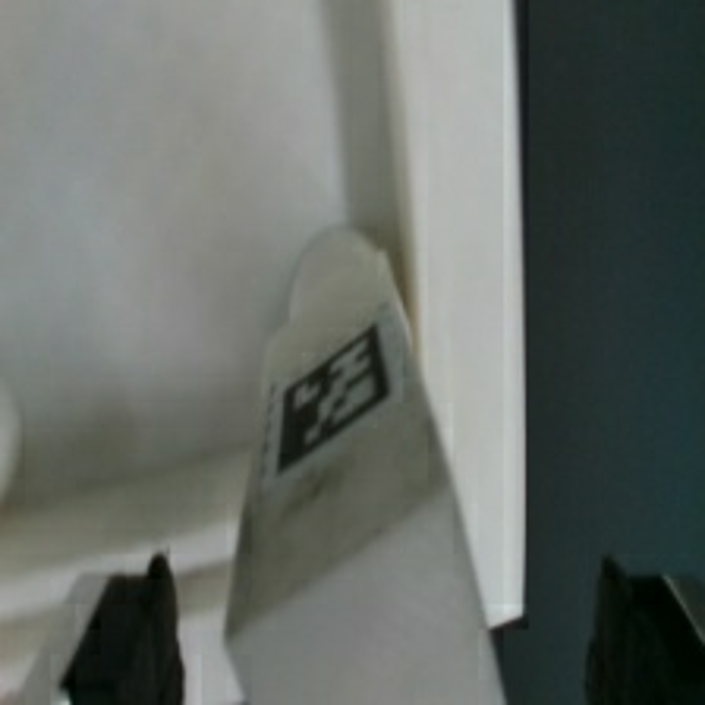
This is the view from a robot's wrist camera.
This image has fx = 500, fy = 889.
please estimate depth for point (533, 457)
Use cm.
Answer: 17.1 cm.
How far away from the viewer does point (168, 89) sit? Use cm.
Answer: 13.5 cm.
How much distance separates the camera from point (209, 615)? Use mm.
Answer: 137 mm.
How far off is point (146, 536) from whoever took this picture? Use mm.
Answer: 137 mm.
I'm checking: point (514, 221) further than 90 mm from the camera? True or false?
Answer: True.
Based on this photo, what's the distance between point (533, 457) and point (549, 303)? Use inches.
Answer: 1.2 in.
